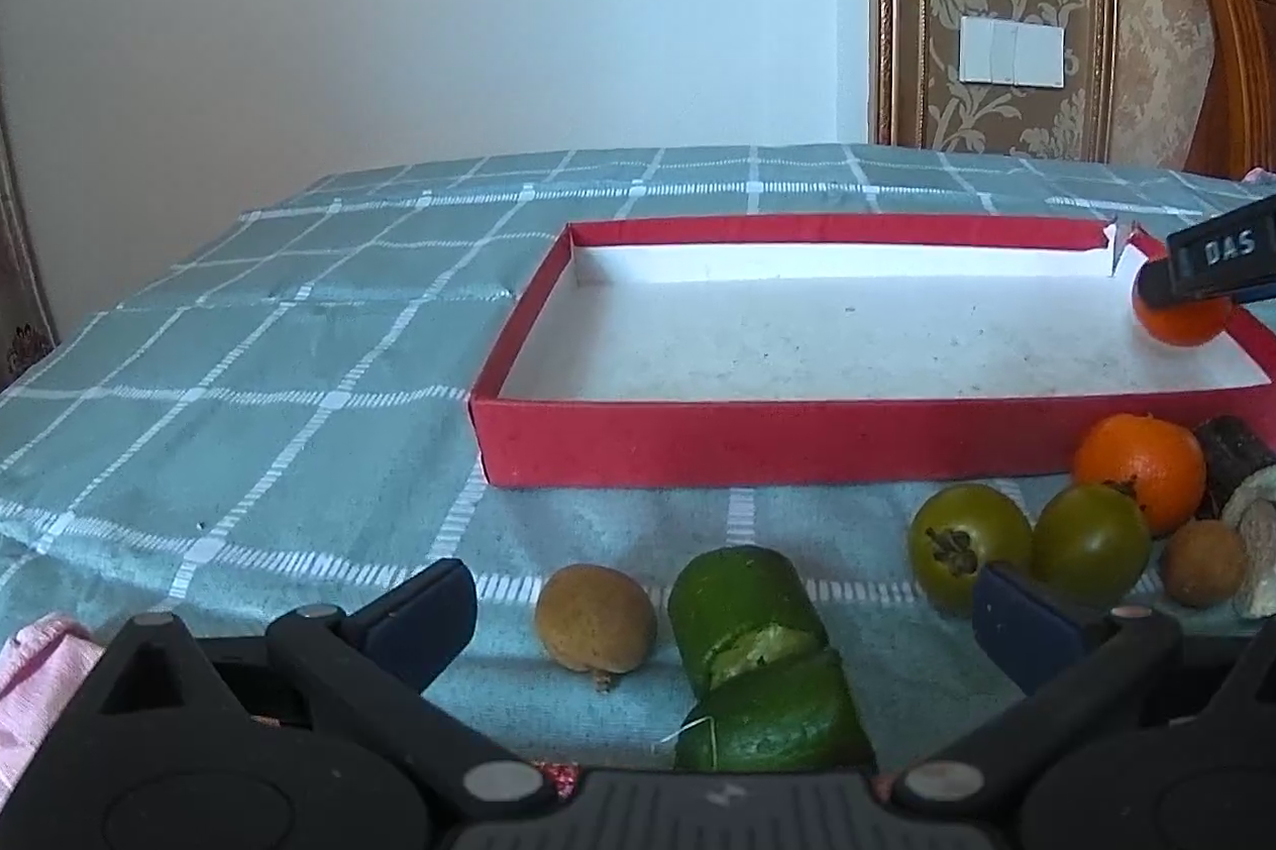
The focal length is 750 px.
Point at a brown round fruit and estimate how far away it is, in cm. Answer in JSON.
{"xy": [595, 617], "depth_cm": 16.5}
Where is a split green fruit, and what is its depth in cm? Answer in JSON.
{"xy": [760, 676], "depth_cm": 14.2}
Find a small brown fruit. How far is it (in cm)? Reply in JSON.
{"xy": [1203, 560], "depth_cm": 17.3}
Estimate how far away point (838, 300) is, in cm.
36.4
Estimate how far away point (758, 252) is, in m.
0.387
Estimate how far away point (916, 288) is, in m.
0.376
